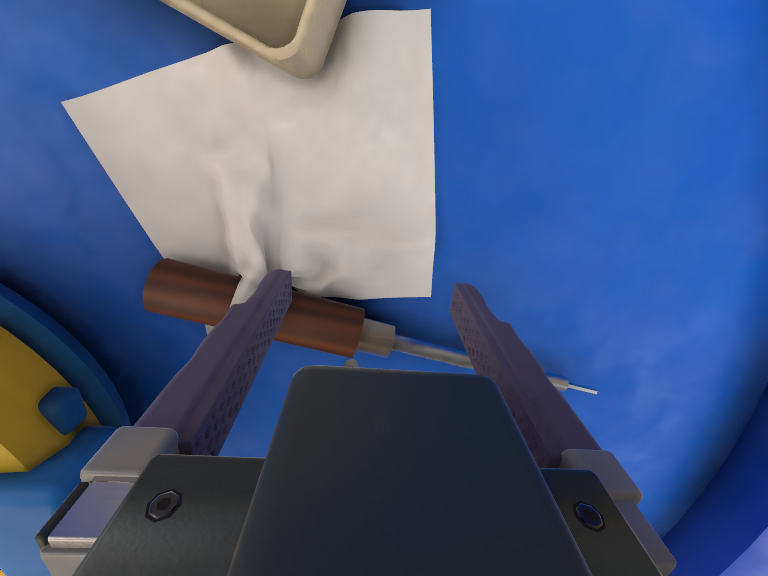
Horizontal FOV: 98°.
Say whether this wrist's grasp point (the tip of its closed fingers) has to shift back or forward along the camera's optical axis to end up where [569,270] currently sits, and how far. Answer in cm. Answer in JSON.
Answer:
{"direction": "forward", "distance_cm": 3.0}

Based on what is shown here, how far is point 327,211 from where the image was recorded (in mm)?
178

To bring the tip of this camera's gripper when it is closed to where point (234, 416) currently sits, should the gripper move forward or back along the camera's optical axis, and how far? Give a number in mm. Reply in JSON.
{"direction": "back", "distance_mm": 71}

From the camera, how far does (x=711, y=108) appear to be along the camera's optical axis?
164 millimetres

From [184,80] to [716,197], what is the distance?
0.280 meters

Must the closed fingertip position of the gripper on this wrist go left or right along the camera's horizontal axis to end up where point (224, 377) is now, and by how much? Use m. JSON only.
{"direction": "left", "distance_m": 0.038}

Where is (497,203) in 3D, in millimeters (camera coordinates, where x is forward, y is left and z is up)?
(180, -62, 46)

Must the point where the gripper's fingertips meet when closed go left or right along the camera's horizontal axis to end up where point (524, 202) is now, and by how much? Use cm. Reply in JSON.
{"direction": "right", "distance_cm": 8.2}

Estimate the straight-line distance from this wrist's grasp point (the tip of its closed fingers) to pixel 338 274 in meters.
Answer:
0.028

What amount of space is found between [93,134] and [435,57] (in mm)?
165

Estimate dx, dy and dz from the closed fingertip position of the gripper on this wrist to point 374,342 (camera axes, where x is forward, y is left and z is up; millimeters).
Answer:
(19, 0, -29)

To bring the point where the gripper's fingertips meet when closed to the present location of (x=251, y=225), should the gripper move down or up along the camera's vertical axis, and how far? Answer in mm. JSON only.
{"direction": "up", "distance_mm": 33}

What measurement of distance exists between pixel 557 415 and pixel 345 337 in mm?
114

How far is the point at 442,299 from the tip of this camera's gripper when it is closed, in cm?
5.5

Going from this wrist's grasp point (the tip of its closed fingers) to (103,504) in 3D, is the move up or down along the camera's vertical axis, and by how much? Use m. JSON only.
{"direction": "down", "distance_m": 0.035}

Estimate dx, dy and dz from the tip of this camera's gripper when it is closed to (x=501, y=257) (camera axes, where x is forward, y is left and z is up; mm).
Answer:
(25, -74, 20)

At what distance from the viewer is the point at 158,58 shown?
14.8 cm

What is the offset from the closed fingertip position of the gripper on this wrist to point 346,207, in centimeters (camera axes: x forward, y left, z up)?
(1.0, 1.5, 4.5)

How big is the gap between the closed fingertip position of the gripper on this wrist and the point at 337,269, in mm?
29

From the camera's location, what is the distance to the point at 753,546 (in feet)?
0.858
